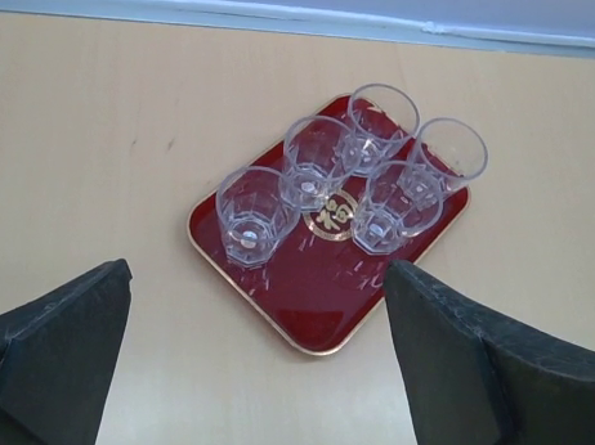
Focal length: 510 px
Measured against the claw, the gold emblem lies right.
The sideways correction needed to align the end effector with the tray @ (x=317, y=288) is 0.040 metres to the right.
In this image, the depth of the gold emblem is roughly 0.453 metres.
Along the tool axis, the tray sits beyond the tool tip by 0.136 metres.
